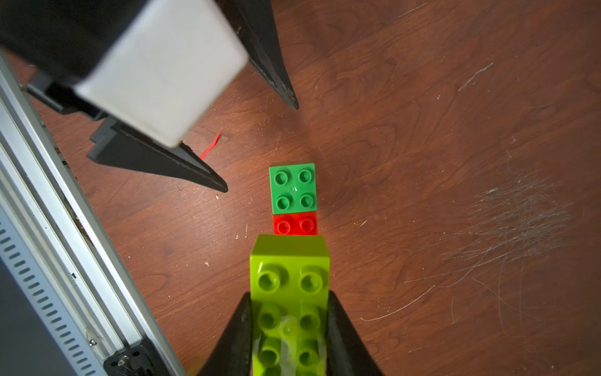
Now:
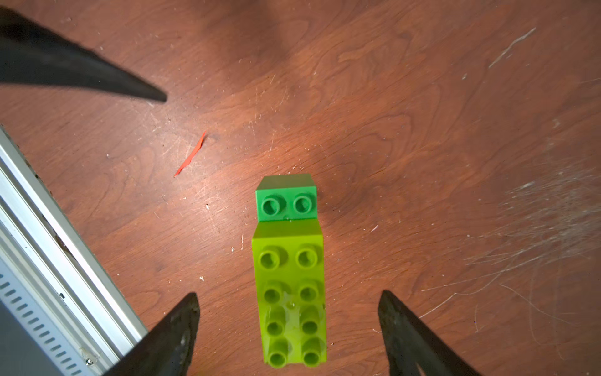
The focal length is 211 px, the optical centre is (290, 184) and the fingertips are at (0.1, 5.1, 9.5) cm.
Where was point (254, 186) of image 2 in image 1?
[260, 181]
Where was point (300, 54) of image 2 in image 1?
[304, 71]
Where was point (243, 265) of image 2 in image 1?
[245, 253]
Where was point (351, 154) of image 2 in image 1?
[345, 157]
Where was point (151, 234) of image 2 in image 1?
[164, 220]
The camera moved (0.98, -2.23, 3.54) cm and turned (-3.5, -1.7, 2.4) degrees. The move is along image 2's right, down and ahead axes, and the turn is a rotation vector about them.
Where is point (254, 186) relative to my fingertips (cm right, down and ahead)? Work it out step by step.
Same point in image 1: (260, 181)
Lens distortion: small
With the camera's turn undone = (260, 181) rotated by (3.5, 1.7, -2.4) degrees = (266, 169)
Disparity in y = 169 − 186 = -17 px
Pixels from centre = 169 − 184 = -15 px
Depth = (focal length × move down − pixels from centre × move ahead) ÷ disparity = (211 × (-2.23) − (-15) × 3.54) ÷ (-17) = (-470.53 − (-53.1)) ÷ (-17) = -417.43 ÷ (-17) = 24.6 cm
Right of the camera = (x − centre x) × depth ÷ focal length = (254 − 290) × 24.6 ÷ 211 = -4.2 cm
Down from the camera = (y − centre y) × depth ÷ focal length = (186 − 184) × 24.6 ÷ 211 = 0.2 cm
Offset = (right, down, depth) − fingertips = (-4.2, 0.2, 24.6) − (0.1, 5.1, 9.5) = (-4.3, -4.9, 15.1) cm
Between the fingers? no
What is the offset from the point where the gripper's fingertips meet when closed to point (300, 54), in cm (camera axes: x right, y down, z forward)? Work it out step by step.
Same point in image 1: (304, 71)
Lens distortion: small
With the camera's turn undone = (304, 71) rotated by (3.5, 1.7, -2.4) degrees = (306, 53)
Disparity in x = 306 − 300 = 6 px, too small to triangulate
Estimated depth ≈ 21.5 cm
Right of the camera ≈ 1.0 cm
Down from the camera ≈ -12.4 cm
Offset = (right, down, depth) − fingertips = (1.0, -12.4, 21.5) − (0.1, 5.1, 9.5) = (0.9, -17.5, 12.0) cm
Between the fingers? no
